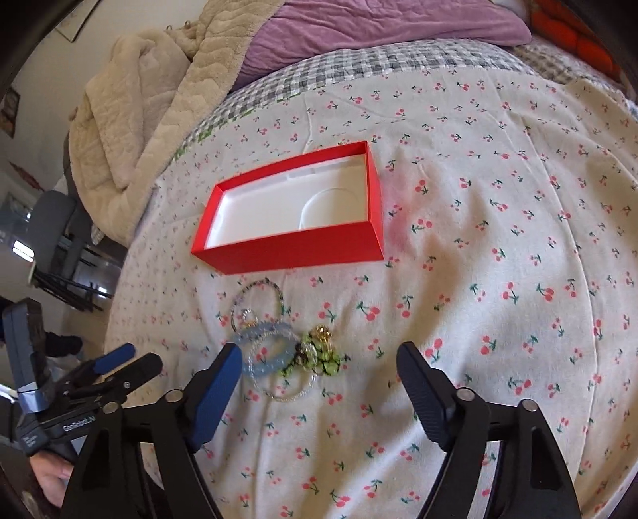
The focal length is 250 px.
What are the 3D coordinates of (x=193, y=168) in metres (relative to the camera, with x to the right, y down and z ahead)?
(-0.250, -0.222, 0.403)

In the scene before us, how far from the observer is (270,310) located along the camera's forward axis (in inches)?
8.91

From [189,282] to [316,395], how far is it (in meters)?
0.21

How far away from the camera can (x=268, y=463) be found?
16.5 cm

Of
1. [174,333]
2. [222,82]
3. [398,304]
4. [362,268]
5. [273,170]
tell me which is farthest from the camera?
[222,82]

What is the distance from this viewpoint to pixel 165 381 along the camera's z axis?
248 mm

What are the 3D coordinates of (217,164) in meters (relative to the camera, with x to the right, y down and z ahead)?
(-0.182, -0.206, 0.373)

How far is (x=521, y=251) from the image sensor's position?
146mm

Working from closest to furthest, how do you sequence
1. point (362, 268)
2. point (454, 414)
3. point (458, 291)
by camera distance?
point (454, 414)
point (458, 291)
point (362, 268)

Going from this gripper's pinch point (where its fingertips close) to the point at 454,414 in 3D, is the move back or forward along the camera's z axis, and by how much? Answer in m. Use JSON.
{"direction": "back", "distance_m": 0.067}

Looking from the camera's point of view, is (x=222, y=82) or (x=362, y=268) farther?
(x=222, y=82)

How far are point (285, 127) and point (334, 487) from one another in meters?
0.44

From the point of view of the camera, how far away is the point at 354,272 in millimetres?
207

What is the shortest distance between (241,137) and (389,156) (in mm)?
262

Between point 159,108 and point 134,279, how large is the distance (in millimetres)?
587

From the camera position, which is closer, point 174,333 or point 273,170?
point 273,170

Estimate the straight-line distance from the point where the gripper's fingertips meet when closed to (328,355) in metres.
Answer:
0.06

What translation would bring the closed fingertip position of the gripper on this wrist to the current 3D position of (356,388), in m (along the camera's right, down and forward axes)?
(0.026, 0.044, 0.042)

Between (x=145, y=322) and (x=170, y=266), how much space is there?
0.10 meters

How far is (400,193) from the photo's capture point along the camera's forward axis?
218 millimetres

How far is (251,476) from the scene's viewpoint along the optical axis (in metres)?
0.16

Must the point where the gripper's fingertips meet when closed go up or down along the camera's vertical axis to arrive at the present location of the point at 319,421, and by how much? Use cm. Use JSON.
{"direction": "down", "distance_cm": 7.5}

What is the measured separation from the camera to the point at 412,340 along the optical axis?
0.525 feet

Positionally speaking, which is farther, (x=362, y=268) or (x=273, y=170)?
(x=273, y=170)

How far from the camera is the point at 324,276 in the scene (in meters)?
0.22

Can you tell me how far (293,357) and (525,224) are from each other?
0.769 ft

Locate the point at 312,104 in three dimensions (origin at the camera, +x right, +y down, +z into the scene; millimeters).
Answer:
(-12, -263, 299)
